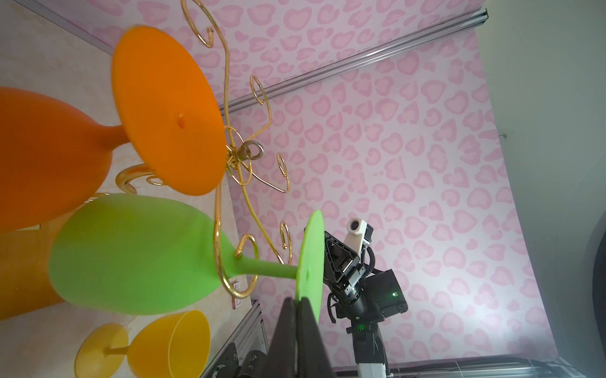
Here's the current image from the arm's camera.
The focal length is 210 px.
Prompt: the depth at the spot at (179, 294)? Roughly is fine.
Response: Close to 0.14 m.

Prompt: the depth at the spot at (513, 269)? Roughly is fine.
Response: Close to 0.68 m.

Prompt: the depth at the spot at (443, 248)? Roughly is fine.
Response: Close to 0.72 m.

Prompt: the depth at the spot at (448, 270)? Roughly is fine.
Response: Close to 0.72 m.

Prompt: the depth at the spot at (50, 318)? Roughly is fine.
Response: Close to 0.29 m.

